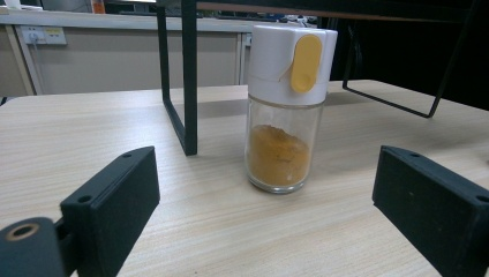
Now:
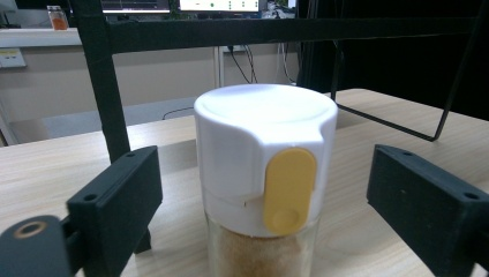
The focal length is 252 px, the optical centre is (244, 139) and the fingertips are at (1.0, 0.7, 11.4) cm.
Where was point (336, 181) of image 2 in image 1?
[339, 133]
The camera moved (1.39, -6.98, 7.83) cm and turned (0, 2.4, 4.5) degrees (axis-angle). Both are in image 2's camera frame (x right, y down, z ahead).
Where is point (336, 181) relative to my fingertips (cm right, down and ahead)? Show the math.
In image 1: (339, 133)
Lens distortion: small
With the camera's turn undone = (339, 133) rotated by (0, -2.4, -4.5) degrees = (326, 126)
Shift in y = 126 - 181 = -55 px
Pixels from centre = 126 - 139 = -13 px
Depth = (focal length · move down - pixels from centre · move ahead) / shift = (252 · (-6.98) - (-13) · 7.83) / (-55) = (-1758.96 - (-101.79)) / (-55) = -1657.17 / (-55) = 30.1 cm
Right of the camera = (x - centre x) · depth / focal length = (336 - 244) · 30.1 / 252 = 11.0 cm
Down from the camera = (y - centre y) · depth / focal length = (181 - 139) · 30.1 / 252 = 5.0 cm
Offset = (right, down, depth) - fingertips = (11.0, 5.0, 30.1) - (1.0, 0.7, 11.4) = (10.0, 4.3, 18.7) cm
Would the fingertips close on that exact spot? no
